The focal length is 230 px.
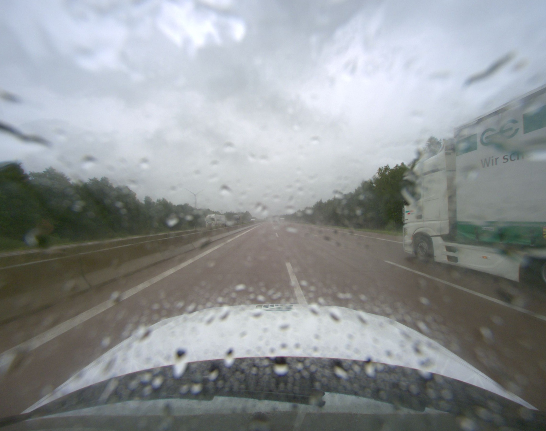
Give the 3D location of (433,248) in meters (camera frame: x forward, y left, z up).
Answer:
(7.52, -5.22, -1.08)

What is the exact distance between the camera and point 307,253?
988cm

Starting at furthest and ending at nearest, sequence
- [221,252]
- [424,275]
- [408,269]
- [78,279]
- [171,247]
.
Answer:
1. [221,252]
2. [171,247]
3. [408,269]
4. [424,275]
5. [78,279]

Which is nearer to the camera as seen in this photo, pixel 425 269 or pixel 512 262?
pixel 512 262

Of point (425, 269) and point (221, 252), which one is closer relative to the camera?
point (425, 269)

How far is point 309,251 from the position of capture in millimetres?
10466

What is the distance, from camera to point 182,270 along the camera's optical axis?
6.91m

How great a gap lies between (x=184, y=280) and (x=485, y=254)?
24.3 ft

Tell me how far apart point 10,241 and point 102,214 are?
4060cm

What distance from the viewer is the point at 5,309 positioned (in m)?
3.49

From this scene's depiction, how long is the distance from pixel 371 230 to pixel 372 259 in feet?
63.9

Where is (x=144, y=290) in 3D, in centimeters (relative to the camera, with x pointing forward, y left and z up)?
(506, 288, -165)

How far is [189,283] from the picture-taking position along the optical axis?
5.53 meters

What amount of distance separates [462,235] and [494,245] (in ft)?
3.12

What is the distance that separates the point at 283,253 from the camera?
33.4 feet

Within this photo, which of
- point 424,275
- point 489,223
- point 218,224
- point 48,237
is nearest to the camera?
point 489,223

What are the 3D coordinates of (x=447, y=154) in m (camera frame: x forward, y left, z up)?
(6.95, -5.22, 1.81)

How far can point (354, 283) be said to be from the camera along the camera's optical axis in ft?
17.3

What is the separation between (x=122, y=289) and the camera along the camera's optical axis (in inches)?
203

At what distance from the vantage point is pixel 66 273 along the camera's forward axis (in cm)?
468

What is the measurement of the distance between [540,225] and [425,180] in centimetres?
359

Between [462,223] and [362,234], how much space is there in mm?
14458

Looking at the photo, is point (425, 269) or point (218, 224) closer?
point (425, 269)
